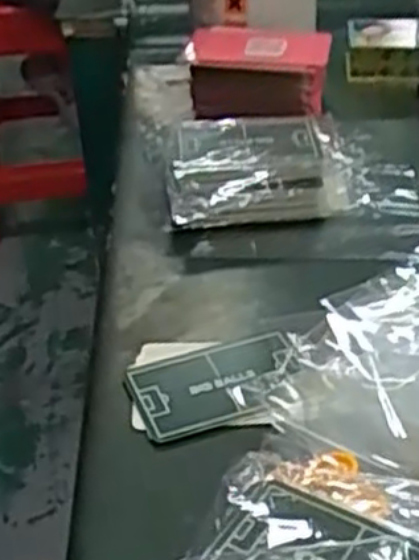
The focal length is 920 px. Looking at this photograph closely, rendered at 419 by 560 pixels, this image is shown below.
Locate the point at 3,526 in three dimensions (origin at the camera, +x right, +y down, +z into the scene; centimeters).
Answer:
(-30.7, 36.5, 134.9)

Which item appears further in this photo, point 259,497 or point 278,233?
point 278,233

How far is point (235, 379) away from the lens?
0.428 metres

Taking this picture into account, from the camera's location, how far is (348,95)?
71.7 centimetres

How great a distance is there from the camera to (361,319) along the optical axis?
44.5cm

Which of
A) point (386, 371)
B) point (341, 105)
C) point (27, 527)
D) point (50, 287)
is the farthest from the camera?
point (50, 287)

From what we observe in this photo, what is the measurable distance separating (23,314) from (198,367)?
1.404 m

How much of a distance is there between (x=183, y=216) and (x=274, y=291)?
0.254 ft

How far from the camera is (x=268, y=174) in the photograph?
20.94 inches

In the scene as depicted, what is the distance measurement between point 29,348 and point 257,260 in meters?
1.258

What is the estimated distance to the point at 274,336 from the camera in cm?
44.3

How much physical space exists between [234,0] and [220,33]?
28mm

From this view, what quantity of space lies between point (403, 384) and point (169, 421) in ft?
0.350

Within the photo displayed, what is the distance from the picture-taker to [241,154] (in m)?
0.551

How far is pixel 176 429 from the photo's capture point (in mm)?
408

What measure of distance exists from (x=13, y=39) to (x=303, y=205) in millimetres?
1402

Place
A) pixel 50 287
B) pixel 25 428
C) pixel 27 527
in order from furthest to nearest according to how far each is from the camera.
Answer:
pixel 50 287
pixel 25 428
pixel 27 527

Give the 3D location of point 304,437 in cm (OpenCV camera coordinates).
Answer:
(4.1, 6.7, 38.8)

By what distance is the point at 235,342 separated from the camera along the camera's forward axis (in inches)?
17.59

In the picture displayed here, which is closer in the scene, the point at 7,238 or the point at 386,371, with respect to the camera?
the point at 386,371

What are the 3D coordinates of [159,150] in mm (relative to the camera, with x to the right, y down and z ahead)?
(-30, -78, 574)

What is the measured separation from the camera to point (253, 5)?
2.234 feet

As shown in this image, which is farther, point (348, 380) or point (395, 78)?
point (395, 78)
